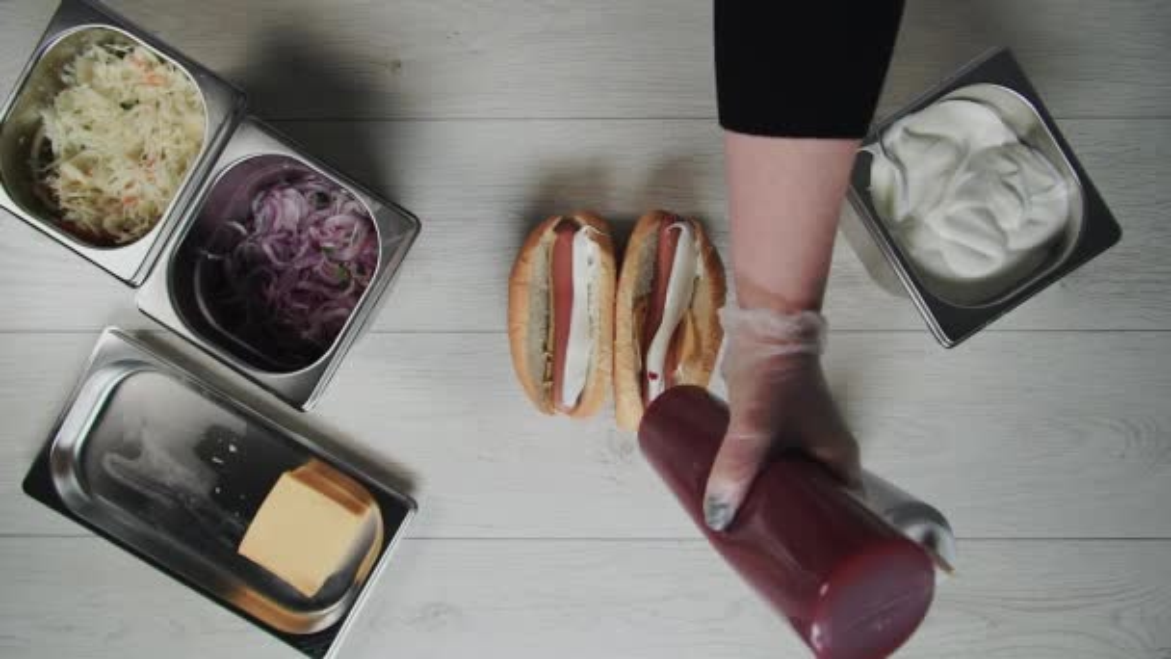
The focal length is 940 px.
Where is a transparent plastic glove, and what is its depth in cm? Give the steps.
Position in the image: (775, 405)
Opposite edges: (727, 527), (788, 315)
Apparent size = sqrt((788 - 727)^2 + (527 - 315)^2) = 221 px
Actual size ≈ 14.9 cm
Distance from the camera = focal length * actual size / apparent size = 940 * 14.9 / 221 = 63.4 cm
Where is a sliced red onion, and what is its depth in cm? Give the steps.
Position in the image: (297, 261)
Opposite edges: (247, 334), (343, 189)
Apparent size = sqrt((343 - 247)^2 + (334 - 189)^2) = 174 px
Actual size ≈ 14.8 cm
Distance from the camera = focal length * actual size / apparent size = 940 * 14.8 / 174 = 80.0 cm
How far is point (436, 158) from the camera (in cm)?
86.1
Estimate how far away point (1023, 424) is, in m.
0.879
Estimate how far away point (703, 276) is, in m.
0.830
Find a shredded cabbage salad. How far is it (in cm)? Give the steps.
Position in the image: (118, 141)
Opposite edges: (91, 239), (143, 47)
Apparent size = sqrt((143 - 91)^2 + (239 - 47)^2) = 199 px
Actual size ≈ 16.2 cm
Distance from the camera = focal length * actual size / apparent size = 940 * 16.2 / 199 = 76.5 cm
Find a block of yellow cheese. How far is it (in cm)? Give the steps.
Position in the image: (311, 527)
Opposite edges: (260, 565), (364, 488)
Apparent size = sqrt((364 - 260)^2 + (565 - 488)^2) = 129 px
Actual size ≈ 11.0 cm
Distance from the camera = focal length * actual size / apparent size = 940 * 11.0 / 129 = 80.2 cm
